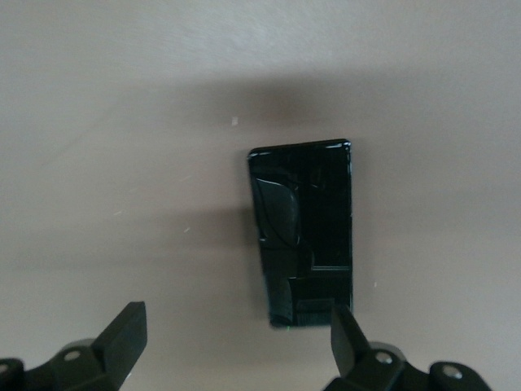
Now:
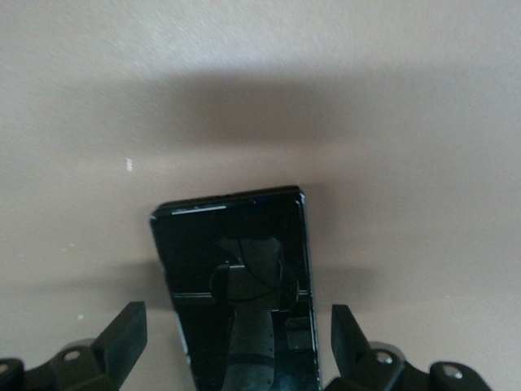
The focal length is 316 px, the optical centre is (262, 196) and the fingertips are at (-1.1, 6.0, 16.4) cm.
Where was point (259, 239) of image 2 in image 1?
[315, 184]
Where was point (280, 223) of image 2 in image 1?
[330, 170]
